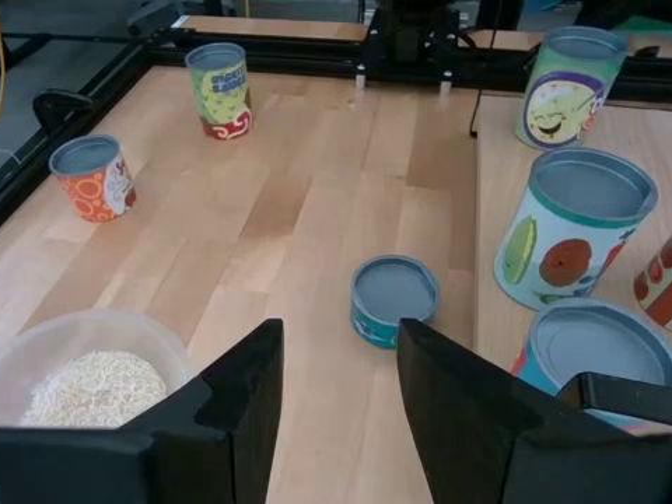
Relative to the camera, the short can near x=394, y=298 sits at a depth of 337 mm.
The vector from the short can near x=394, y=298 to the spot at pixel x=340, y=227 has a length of 111 mm.
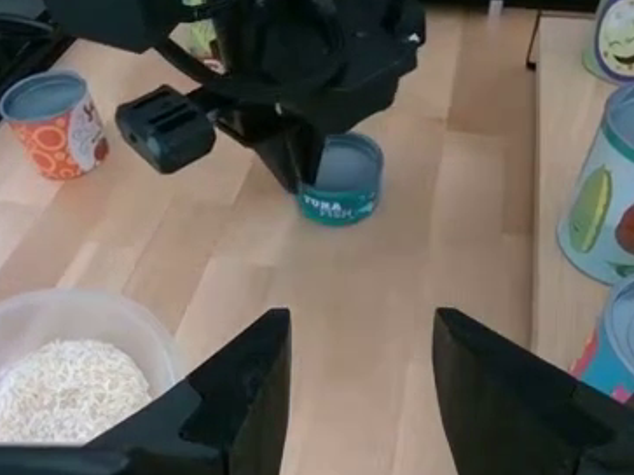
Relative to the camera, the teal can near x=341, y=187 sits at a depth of 378 mm.
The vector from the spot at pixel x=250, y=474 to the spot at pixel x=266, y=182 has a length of 367 mm.
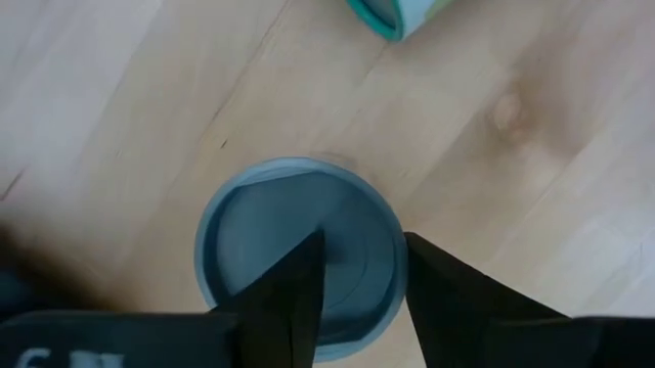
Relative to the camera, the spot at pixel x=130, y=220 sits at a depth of 159 mm.
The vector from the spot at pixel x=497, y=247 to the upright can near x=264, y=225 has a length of 110 mm.
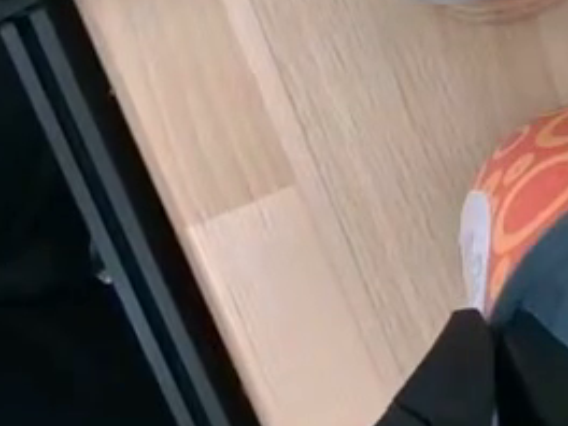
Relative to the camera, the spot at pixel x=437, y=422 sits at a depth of 63 mm.
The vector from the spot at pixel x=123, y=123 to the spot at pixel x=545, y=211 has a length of 188 mm.
